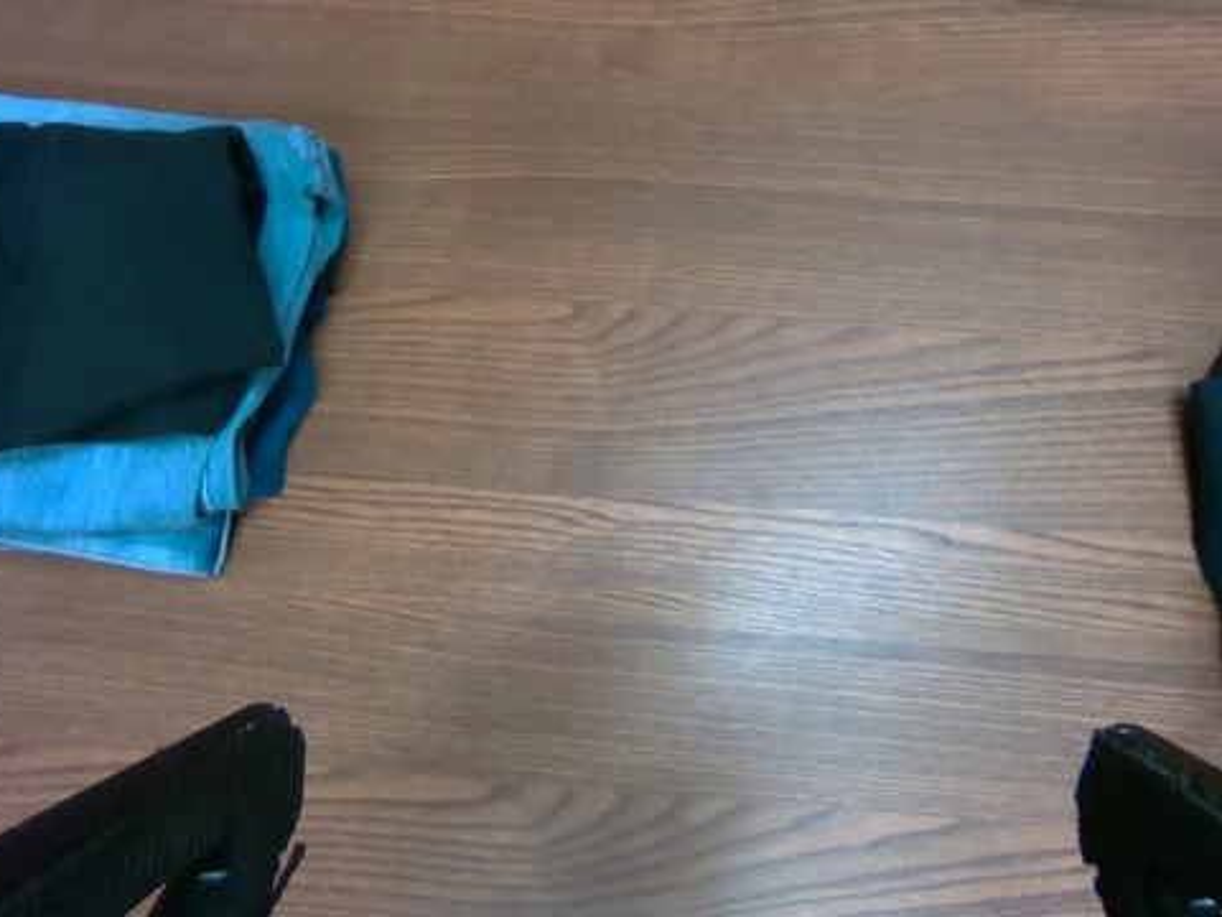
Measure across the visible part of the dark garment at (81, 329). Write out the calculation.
True size ≈ 15.6 cm
Edge pixels: (81, 128), (81, 441)
Size in pixels = 441 - 128 = 313 px
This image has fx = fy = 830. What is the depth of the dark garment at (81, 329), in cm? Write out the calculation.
Distance from the camera = focal length * true size / size in pixels = 830 * 15.6 / 313 = 41.4 cm
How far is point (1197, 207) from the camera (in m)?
0.540
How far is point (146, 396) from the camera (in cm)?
40.0
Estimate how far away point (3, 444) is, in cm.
39.6
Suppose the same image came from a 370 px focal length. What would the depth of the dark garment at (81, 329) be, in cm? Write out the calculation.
Distance from the camera = focal length * true size / size in pixels = 370 * 15.6 / 313 = 18.4 cm
